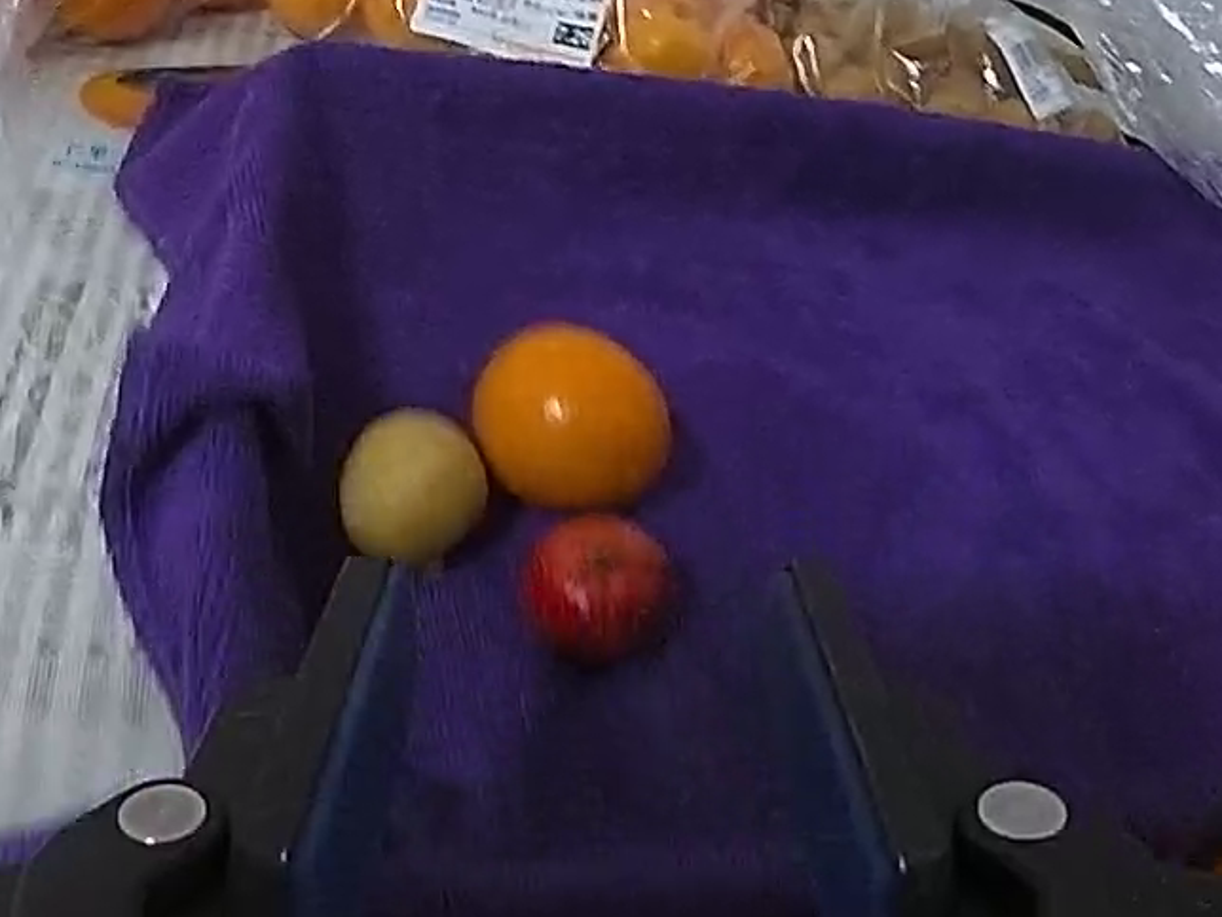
Could a parallel gripper set to 2 inches close around the red fruit at (591, 574)? Answer yes or no.

Yes

How wide must the gripper open to fit around the yellow-green fruit at (412, 471)?

1.0 inches

What distance separates the orange at (570, 420) from the purple towel at (981, 369)?

5.0 inches

